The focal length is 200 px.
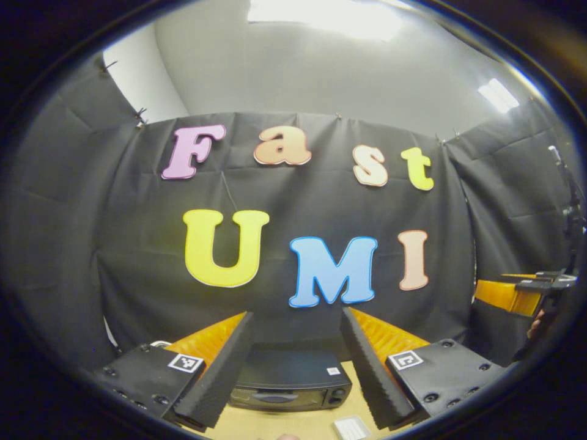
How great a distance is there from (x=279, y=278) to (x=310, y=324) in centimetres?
19.4

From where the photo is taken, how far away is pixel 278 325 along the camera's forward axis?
0.509 m

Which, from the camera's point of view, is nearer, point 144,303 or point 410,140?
point 144,303

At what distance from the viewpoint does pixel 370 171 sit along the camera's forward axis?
572 mm

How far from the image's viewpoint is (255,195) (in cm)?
54.9

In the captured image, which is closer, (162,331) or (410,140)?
(162,331)

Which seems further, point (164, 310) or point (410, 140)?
point (410, 140)

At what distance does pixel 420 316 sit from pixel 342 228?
477 mm

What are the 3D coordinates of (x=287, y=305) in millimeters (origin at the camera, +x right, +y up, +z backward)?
(-19, -282, -516)

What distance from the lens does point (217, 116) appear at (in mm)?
585

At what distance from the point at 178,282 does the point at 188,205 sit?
0.272 meters

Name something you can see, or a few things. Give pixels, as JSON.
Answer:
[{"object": "black electric oven", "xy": [288, 388]}, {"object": "wooden table", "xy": [293, 422]}]

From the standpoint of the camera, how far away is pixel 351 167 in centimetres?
57.6

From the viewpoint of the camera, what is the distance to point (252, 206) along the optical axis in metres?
0.543

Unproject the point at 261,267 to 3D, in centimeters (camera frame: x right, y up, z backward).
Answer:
(-8.9, -15.1, -52.2)

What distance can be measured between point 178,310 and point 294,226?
48.9 cm

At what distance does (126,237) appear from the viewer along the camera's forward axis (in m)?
0.496

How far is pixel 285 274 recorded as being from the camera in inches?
20.64
